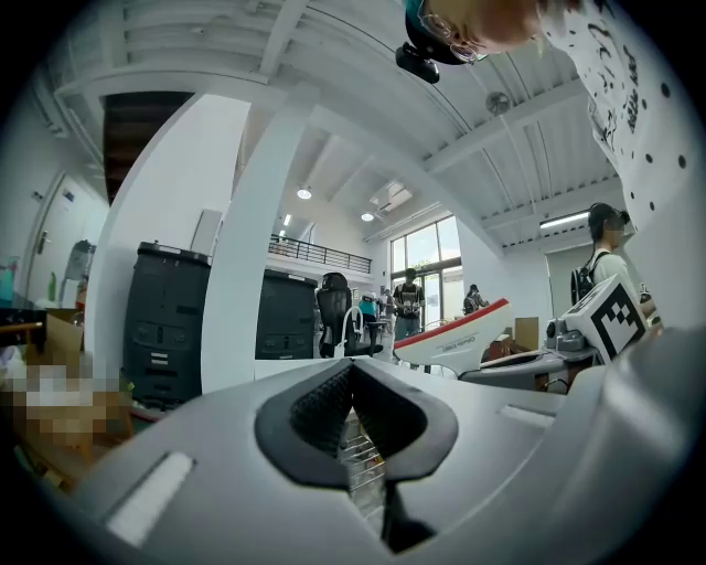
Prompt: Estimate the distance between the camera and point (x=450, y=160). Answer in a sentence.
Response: Its depth is about 1.5 meters.

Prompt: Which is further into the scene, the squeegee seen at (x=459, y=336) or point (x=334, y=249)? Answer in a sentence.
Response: I'd go with point (x=334, y=249).

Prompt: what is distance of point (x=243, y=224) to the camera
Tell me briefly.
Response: Close to 0.6 meters.

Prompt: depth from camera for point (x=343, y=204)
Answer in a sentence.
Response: The depth is 7.1 meters.

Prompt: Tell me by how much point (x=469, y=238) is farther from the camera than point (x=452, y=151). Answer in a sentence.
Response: That's about 3.1 meters.

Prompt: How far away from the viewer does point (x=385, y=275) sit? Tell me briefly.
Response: Looks like 7.2 meters.

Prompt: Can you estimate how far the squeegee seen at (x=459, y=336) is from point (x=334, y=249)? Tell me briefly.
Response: Straight line: 7.0 meters.

